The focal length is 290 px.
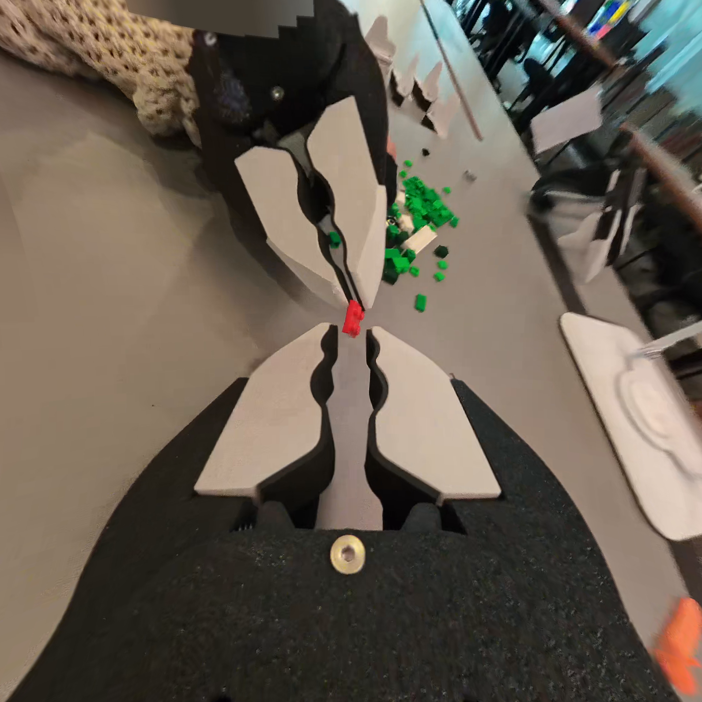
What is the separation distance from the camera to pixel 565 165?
360.7cm

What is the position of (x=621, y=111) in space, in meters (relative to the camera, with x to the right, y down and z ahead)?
(3.474, -3.070, 3.779)

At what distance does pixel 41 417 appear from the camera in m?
0.121

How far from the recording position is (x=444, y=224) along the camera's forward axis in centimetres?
32.4

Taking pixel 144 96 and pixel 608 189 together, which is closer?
pixel 144 96

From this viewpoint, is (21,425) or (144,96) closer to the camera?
(21,425)

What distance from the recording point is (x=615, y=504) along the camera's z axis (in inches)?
9.47

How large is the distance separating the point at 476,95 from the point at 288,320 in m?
0.874

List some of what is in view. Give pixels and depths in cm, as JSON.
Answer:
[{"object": "knitted sleeve", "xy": [114, 57], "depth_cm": 18.0}, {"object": "red plate", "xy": [352, 317], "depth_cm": 14.0}]

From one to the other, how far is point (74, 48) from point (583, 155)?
579.6 centimetres

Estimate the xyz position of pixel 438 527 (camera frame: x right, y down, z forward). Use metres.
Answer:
(0.017, 0.034, 0.057)

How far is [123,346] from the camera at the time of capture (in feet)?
0.474

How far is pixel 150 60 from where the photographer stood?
179mm

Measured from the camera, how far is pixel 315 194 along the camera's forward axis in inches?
6.55

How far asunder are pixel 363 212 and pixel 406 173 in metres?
0.246

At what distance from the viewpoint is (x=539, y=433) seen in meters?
0.240

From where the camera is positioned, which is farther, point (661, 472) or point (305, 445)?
point (661, 472)

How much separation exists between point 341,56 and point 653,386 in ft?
1.448
